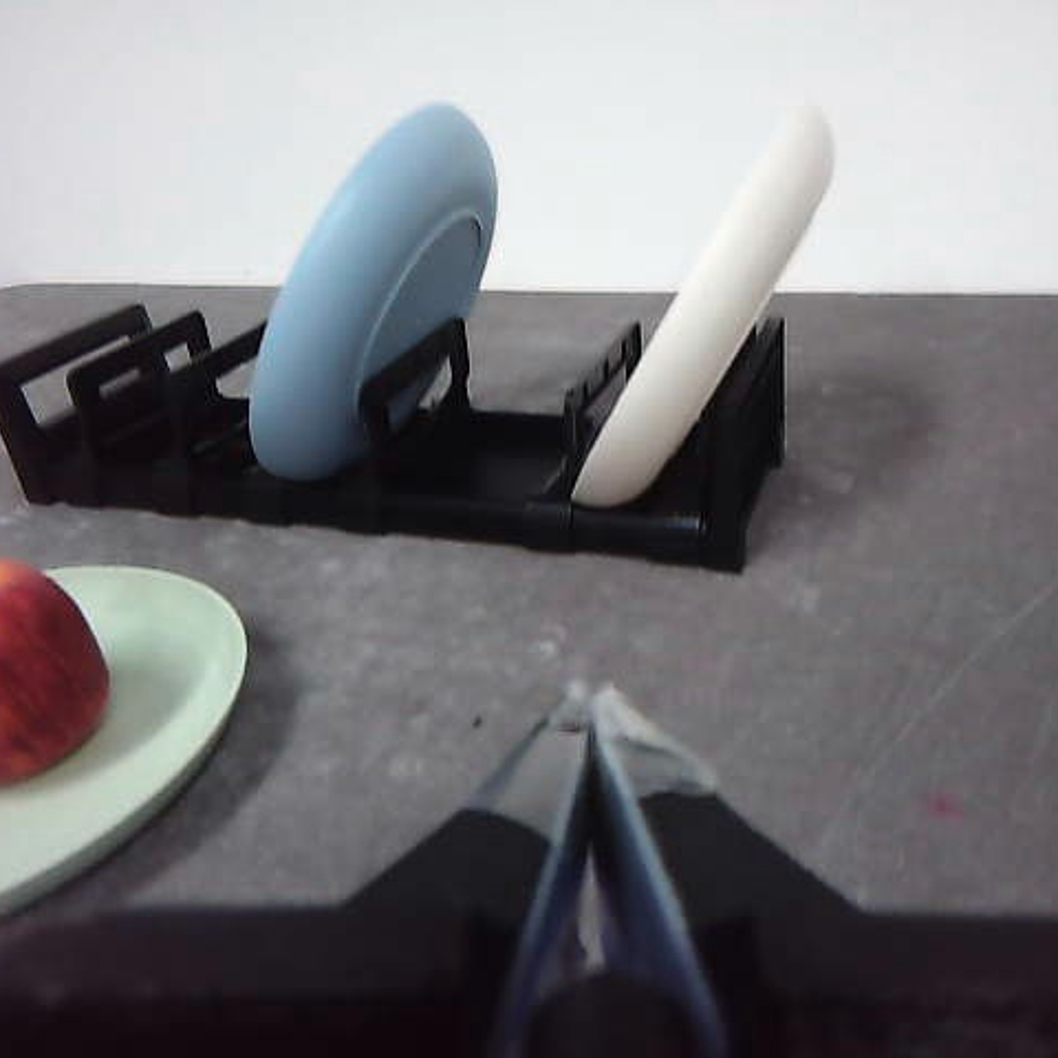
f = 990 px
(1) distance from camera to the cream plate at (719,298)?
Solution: 353 millimeters.
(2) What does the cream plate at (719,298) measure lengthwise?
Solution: 172 millimeters.
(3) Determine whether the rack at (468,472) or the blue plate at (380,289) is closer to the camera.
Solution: The blue plate.
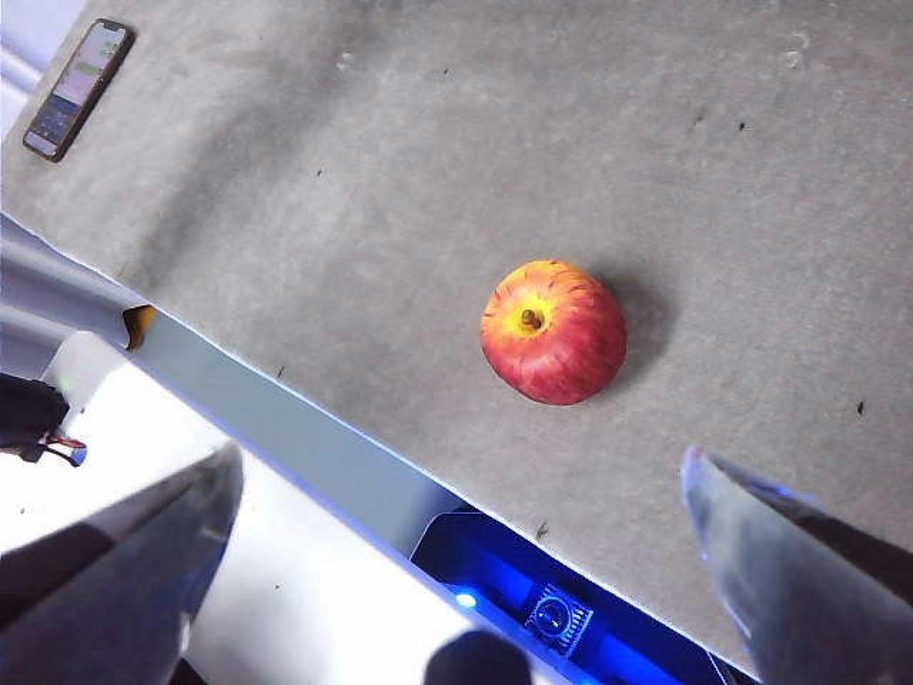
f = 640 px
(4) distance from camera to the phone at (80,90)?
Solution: 676 millimeters.
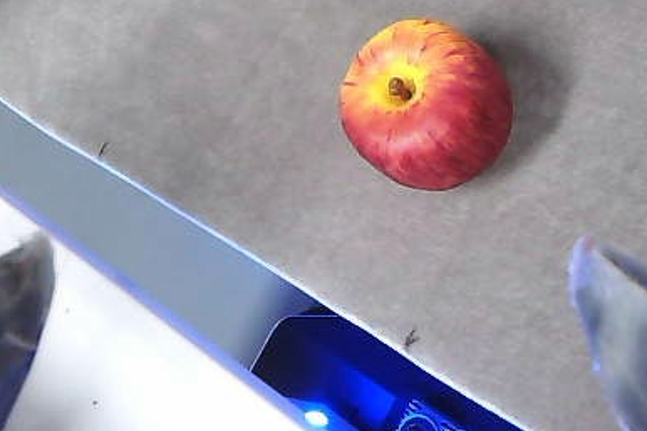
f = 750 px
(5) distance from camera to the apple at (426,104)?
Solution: 298 millimeters.
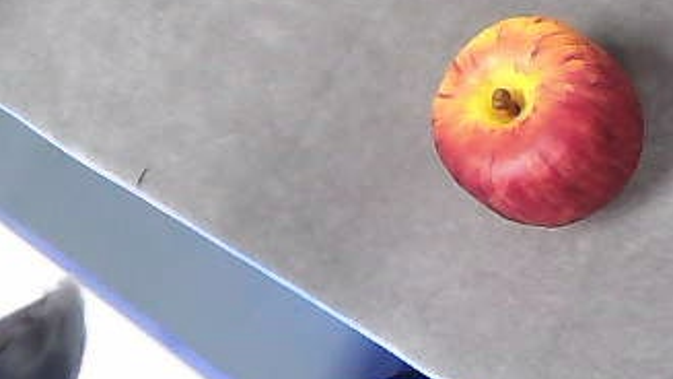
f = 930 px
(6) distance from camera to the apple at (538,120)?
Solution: 300 millimeters.
